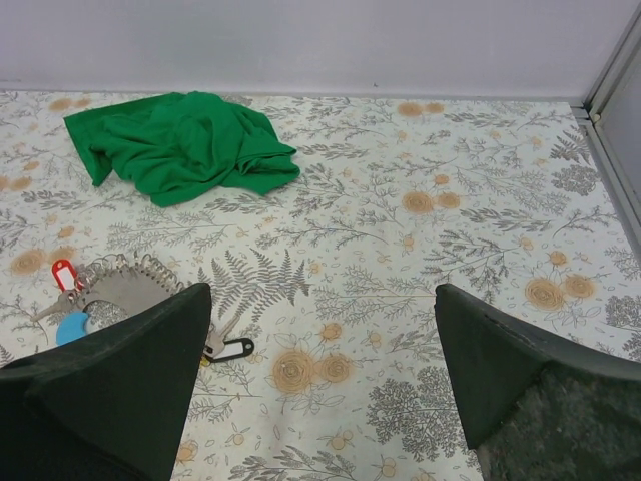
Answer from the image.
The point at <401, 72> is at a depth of 0.644 metres.
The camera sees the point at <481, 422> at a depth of 0.106 metres.
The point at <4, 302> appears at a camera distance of 0.445 metres.
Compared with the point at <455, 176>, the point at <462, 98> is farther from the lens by 0.111 metres.
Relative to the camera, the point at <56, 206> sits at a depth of 0.533 metres.
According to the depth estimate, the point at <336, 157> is 0.564 metres from the camera.
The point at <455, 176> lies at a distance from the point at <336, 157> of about 0.167 metres.
